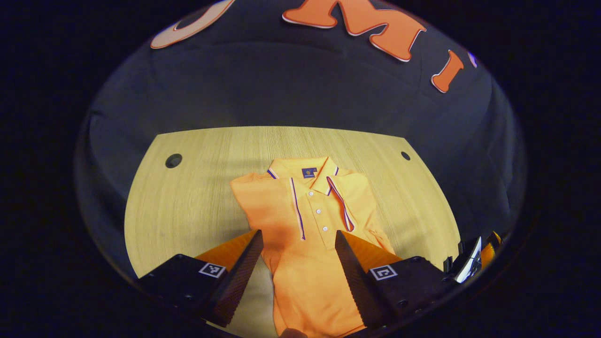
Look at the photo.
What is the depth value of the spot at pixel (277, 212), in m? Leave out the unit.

0.291

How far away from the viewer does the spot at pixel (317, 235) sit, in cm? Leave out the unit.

27.4

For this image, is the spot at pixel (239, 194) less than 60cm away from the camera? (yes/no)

yes

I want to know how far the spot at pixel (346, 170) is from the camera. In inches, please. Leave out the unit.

16.3

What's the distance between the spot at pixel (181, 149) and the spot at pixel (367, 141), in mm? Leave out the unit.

670

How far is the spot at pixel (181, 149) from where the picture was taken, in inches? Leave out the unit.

13.6

